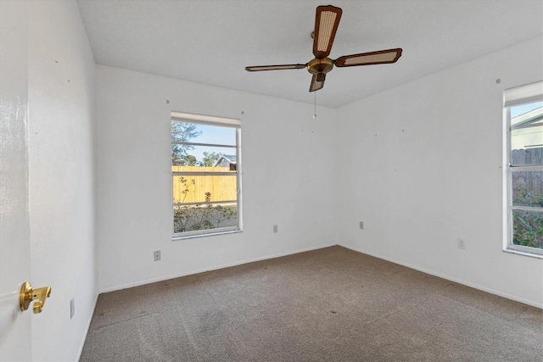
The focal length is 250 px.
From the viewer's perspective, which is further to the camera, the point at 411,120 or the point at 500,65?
the point at 411,120

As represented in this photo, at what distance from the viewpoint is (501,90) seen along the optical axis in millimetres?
2688

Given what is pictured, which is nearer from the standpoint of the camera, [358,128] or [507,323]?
[507,323]

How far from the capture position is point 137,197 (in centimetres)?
307

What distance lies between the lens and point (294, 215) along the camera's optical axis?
4293 mm

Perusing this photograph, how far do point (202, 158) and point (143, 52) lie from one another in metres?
1.46

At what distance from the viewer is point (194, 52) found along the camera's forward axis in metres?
2.66

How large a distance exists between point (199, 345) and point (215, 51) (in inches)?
109

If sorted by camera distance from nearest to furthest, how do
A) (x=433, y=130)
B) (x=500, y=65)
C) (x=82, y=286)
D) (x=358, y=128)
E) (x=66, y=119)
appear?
(x=66, y=119) < (x=82, y=286) < (x=500, y=65) < (x=433, y=130) < (x=358, y=128)

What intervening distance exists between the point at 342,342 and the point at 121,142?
310 centimetres

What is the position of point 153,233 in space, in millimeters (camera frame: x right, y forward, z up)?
(-1500, 3160, -667)

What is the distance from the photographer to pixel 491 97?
109 inches

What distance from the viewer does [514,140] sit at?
8.91ft

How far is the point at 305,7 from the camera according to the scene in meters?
1.99

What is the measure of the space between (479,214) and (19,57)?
3.83 m

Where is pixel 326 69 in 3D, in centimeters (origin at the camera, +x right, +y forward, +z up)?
(47, 213, 95)

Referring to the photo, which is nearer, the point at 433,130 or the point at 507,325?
the point at 507,325

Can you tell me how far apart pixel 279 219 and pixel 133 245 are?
6.96 feet

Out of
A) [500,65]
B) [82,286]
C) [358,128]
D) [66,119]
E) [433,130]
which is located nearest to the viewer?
[66,119]

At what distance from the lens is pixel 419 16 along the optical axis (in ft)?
6.96

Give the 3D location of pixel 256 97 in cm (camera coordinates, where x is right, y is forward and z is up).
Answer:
(-23, 393, 132)

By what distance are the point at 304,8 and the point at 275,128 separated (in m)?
2.18

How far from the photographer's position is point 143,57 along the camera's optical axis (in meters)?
2.75
